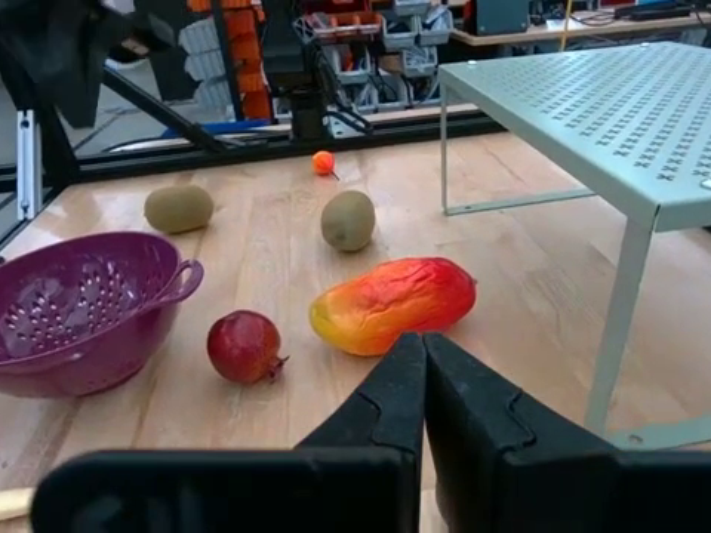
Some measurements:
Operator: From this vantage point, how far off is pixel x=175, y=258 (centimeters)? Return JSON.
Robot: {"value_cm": 35.6}
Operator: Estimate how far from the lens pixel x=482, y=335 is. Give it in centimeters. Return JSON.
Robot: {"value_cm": 35.3}
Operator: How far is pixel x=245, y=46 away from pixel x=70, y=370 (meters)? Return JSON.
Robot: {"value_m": 2.617}
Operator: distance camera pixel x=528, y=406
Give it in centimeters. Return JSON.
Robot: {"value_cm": 6.7}
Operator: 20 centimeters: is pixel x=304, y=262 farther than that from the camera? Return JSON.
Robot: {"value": true}
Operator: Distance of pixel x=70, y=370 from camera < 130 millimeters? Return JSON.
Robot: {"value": false}
